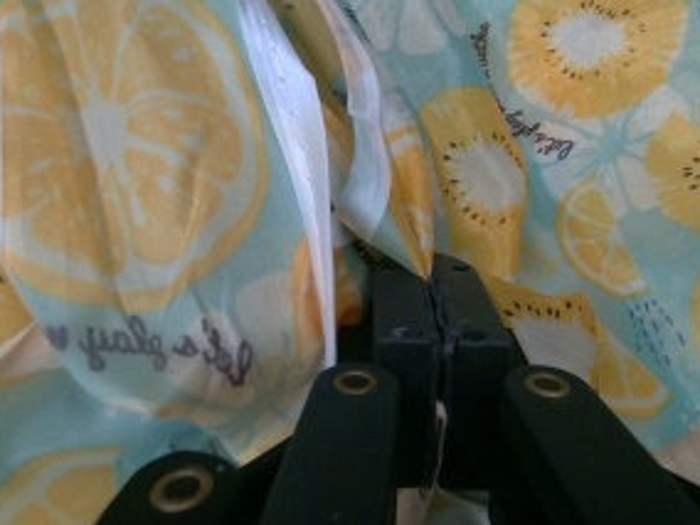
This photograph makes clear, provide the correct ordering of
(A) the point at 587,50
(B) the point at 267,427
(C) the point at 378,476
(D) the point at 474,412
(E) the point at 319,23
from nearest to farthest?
(C) the point at 378,476 < (D) the point at 474,412 < (B) the point at 267,427 < (E) the point at 319,23 < (A) the point at 587,50

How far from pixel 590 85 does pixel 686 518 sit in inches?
5.78

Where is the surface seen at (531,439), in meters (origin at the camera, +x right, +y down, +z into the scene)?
(0.021, 0.021, 0.062)

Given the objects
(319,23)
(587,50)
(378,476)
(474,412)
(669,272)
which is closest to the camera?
(378,476)

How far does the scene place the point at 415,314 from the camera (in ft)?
0.282

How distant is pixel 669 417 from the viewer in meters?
0.124

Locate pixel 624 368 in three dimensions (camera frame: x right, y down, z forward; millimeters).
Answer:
(69, 27, 131)

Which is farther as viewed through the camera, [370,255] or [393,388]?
[370,255]

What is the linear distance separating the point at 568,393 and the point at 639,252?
96mm

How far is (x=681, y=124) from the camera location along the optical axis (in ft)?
0.518

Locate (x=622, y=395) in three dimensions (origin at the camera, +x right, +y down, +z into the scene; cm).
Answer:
(6.6, 3.2, 12.7)

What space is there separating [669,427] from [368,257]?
0.083 meters

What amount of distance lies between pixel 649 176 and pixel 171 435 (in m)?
0.146

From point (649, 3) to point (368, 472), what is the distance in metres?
0.181

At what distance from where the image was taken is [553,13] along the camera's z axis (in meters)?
0.170

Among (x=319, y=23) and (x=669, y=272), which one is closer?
(x=319, y=23)

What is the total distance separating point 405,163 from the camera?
4.25 inches

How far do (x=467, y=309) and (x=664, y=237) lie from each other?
9.5 centimetres

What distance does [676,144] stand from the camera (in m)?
0.156

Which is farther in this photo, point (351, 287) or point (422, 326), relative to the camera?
point (351, 287)

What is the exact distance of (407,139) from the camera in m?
0.110

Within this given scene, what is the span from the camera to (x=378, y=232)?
0.336 feet

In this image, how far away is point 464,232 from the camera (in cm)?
13.1
